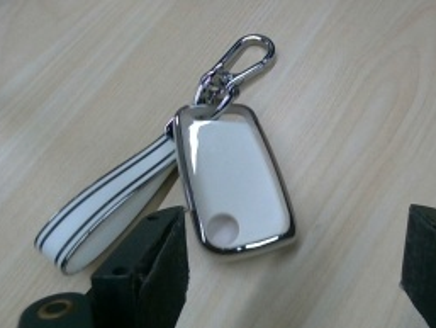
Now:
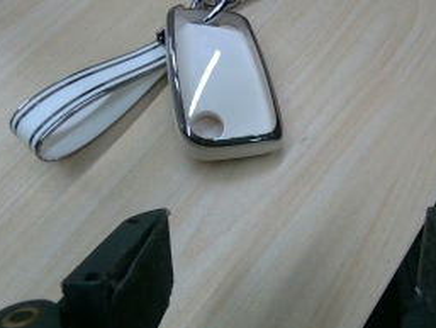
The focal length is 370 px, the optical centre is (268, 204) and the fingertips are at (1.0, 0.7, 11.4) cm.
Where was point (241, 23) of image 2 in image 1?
[246, 113]
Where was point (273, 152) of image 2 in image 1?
[289, 245]
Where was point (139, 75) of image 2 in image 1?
[153, 176]
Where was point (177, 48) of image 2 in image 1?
[186, 148]
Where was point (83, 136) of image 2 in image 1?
[105, 241]
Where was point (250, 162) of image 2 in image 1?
[266, 255]
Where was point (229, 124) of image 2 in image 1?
[244, 224]
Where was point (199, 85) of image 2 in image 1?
[211, 186]
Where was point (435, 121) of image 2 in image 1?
out of view
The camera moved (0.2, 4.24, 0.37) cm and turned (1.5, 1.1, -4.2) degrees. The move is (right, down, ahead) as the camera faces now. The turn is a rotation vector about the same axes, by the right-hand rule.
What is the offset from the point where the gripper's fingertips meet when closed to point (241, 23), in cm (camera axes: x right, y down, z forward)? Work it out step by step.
Match in image 1: (246, 113)
Lens distortion: small
Corrected for the turn = (246, 113) rotated by (-1.5, -1.1, 4.2) degrees = (245, 121)
Disparity in y = 121 - 23 = 98 px
Pixels from centre = 121 - 204 = -83 px
Depth = (focal length · move down - pixels from centre · move ahead) / disparity = (370 · 4.24 - (-83) · 0.37) / 98 = (1568.8 - (-30.71)) / 98 = 1599.51 / 98 = 16.3 cm
Right of the camera = (x - centre x) · depth / focal length = (241 - 268) · 16.3 / 370 = -1.2 cm
Down from the camera = (y - centre y) · depth / focal length = (23 - 204) · 16.3 / 370 = -8.0 cm
Offset = (right, down, depth) - fingertips = (-1.2, -8.0, 16.3) - (1.0, 0.7, 11.4) = (-2.2, -8.7, 4.9) cm
Would the fingertips close on that exact spot? no
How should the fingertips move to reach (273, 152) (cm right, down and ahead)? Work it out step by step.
Match in image 1: (289, 245)
Lens distortion: small
Corrected for the turn = (289, 245) rotated by (-1.5, -1.1, 4.2) degrees = (279, 256)
Disparity in y = 256 - 152 = 104 px
Pixels from centre = 256 - 204 = 52 px
Depth = (focal length · move down - pixels from centre · move ahead) / disparity = (370 · 4.24 - 52 · 0.37) / 104 = (1568.8 - 19.24) / 104 = 1549.56 / 104 = 14.9 cm
Right of the camera = (x - centre x) · depth / focal length = (273 - 268) · 14.9 / 370 = 0.2 cm
Down from the camera = (y - centre y) · depth / focal length = (152 - 204) · 14.9 / 370 = -2.1 cm
Offset = (right, down, depth) - fingertips = (0.2, -2.1, 14.9) - (1.0, 0.7, 11.4) = (-0.8, -2.8, 3.5) cm
Would the fingertips close on that exact spot? no
